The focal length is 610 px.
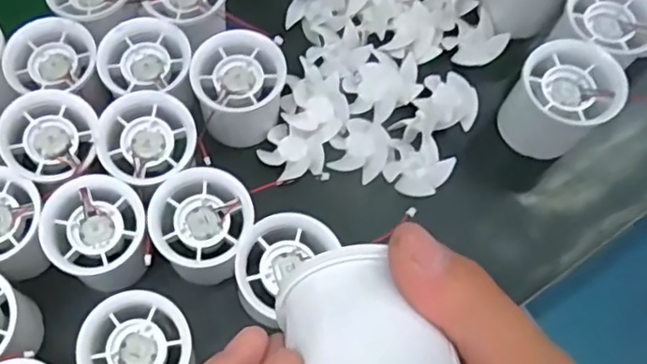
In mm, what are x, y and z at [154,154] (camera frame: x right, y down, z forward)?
(-99, -16, 342)

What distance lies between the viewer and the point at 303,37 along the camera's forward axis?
434 mm

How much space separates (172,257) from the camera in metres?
0.31

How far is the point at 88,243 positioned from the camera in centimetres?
31.8

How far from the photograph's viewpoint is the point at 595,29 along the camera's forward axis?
408mm

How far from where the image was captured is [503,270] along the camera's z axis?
41.2 cm

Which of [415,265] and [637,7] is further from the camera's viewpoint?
[637,7]

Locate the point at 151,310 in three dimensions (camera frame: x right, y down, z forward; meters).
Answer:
(-0.089, 0.066, 0.303)

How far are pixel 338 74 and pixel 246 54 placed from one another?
0.07 metres

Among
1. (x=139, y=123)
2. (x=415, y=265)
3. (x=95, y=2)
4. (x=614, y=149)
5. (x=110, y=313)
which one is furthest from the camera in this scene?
(x=614, y=149)

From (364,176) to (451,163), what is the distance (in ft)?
0.17

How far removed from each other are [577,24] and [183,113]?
24.7 centimetres

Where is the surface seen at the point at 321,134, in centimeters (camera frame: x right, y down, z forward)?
(-0.3, -3.0, 38.8)

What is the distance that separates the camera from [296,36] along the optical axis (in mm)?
436

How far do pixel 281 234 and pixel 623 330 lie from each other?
1399 mm

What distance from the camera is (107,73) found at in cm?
35.3

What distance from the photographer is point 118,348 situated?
0.30 metres

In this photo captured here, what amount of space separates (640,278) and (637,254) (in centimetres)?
6.5

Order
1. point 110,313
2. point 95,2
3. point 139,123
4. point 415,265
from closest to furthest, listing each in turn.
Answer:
point 415,265 → point 110,313 → point 139,123 → point 95,2

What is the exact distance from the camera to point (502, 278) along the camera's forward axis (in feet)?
1.35

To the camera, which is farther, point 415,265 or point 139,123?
point 139,123

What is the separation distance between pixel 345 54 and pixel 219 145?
10.5 centimetres
